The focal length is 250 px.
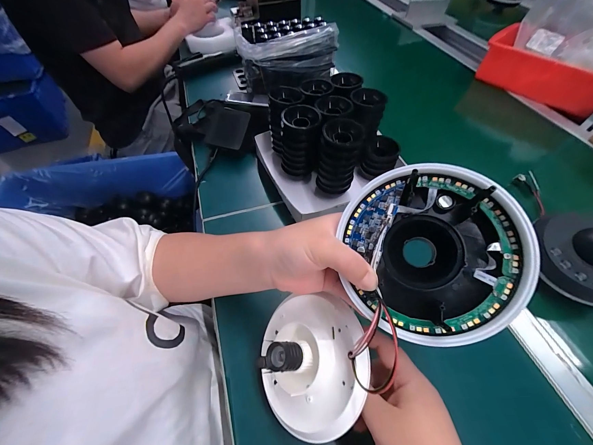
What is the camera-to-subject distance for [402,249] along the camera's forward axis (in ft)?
0.74

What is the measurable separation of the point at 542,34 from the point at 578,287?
682 mm

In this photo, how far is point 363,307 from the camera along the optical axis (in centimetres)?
20.0

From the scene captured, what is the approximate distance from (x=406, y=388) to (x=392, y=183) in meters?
0.17

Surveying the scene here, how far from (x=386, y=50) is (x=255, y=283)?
1188 mm

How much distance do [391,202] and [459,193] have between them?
0.05 meters

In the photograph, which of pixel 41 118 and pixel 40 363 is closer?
pixel 40 363

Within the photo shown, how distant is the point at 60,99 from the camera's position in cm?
145.5

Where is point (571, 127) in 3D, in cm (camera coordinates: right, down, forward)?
(63.0, -21.9, 58.1)

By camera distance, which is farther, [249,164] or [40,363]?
[249,164]

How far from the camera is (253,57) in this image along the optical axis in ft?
1.70

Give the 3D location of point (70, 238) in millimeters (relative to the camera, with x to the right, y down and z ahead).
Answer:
(-210, 14, 236)

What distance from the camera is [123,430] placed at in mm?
182

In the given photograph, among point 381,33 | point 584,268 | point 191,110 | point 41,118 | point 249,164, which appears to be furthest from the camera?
point 41,118

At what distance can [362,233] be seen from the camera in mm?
219

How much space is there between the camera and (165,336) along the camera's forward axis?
243mm

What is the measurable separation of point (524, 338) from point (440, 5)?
1140 millimetres

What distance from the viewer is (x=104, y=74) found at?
668 millimetres

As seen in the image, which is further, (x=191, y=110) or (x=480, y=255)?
(x=191, y=110)

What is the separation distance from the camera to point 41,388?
0.16 metres

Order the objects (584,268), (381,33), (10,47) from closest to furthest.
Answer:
(584,268)
(381,33)
(10,47)

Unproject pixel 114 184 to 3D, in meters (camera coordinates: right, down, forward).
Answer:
(-0.551, -0.116, 0.768)

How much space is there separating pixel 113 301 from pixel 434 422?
0.28 metres
